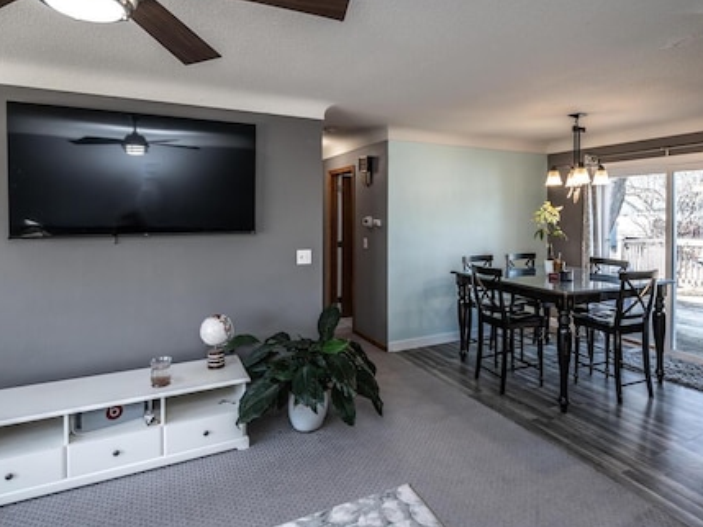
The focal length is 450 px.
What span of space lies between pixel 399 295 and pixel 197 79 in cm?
283

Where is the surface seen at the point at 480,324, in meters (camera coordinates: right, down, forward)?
(1.15, 0.53, 3.87)

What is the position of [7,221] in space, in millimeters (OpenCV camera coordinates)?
(-2028, -255, 2812)

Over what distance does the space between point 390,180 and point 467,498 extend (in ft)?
10.2

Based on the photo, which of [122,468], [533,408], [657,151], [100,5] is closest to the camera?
[100,5]

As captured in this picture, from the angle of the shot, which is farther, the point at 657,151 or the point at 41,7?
the point at 657,151

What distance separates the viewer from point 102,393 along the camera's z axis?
2.65m

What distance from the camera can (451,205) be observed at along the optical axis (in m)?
4.97

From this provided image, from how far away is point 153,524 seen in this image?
2.22 m

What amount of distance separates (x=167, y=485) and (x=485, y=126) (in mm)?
3951

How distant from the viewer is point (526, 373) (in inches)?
159

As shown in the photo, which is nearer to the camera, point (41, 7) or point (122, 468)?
point (41, 7)

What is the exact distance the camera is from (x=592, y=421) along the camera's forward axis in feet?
10.1

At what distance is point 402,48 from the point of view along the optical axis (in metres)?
2.35

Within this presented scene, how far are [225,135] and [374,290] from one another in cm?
247

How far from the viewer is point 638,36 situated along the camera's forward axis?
83.3 inches

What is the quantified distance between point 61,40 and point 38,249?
1.26 m

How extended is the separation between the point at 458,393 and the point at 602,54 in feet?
8.63

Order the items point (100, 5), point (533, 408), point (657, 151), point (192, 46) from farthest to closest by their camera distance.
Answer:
point (657, 151) → point (533, 408) → point (192, 46) → point (100, 5)

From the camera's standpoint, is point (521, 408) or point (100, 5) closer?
point (100, 5)

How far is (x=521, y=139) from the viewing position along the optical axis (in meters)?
5.16

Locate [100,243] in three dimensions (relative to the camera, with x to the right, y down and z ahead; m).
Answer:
(-1.61, -0.14, 3.02)

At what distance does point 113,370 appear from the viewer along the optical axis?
3078mm
